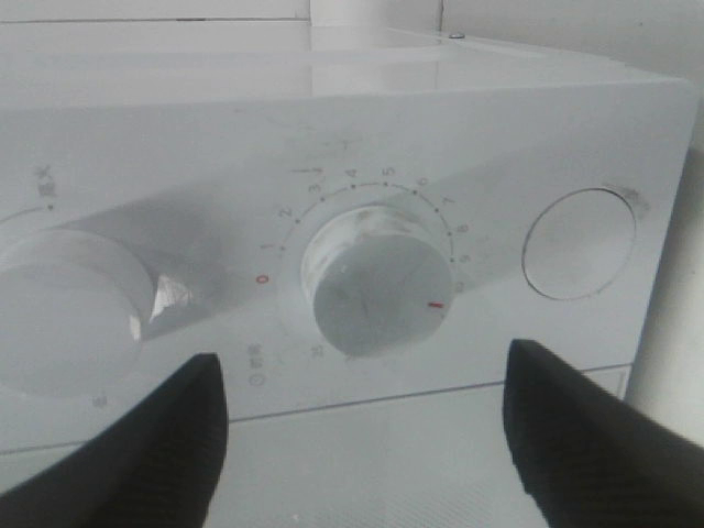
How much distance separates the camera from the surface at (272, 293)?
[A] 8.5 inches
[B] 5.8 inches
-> [B] 5.8 inches
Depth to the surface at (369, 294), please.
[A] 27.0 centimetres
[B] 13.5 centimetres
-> [B] 13.5 centimetres
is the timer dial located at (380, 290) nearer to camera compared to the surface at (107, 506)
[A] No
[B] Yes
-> [A] No
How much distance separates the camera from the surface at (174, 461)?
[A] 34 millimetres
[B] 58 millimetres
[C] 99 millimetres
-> [C] 99 millimetres
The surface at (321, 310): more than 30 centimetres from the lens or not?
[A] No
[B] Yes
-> [A] No
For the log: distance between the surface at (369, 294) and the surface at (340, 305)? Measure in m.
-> 0.008 metres
